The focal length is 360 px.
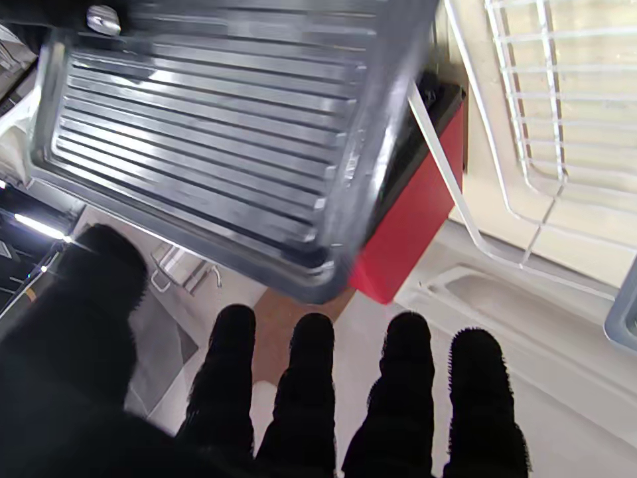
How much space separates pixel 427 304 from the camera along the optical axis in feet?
1.834

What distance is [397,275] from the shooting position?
0.386 metres

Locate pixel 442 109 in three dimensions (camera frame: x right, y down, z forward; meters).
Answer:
(0.105, -0.109, 0.313)

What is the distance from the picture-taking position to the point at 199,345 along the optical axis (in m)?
0.669

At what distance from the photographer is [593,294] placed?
1.655ft

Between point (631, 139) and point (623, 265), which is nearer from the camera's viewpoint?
point (631, 139)

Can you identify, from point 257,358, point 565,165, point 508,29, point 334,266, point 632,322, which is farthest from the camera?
point 257,358

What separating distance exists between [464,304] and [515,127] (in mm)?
289

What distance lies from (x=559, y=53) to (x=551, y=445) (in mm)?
440

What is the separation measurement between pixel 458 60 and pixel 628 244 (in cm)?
26.3

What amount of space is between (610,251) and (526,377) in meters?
0.192

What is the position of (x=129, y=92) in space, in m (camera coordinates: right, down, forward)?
(-0.104, -0.081, 0.197)

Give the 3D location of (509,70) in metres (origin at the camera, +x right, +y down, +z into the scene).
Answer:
(0.160, -0.141, 0.311)

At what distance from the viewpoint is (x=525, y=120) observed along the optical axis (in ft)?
1.070

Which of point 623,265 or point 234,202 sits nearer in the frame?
point 234,202

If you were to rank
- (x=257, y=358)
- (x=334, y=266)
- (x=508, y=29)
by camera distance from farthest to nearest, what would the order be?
(x=257, y=358) > (x=508, y=29) > (x=334, y=266)

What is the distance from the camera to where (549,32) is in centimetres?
27.0

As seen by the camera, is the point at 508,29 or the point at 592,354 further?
the point at 592,354

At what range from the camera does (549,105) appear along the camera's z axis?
0.308m

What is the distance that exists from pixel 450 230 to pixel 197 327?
49.2 cm

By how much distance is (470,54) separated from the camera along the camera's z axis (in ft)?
1.075

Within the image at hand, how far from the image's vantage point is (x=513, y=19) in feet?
0.918

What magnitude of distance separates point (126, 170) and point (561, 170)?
1.221ft
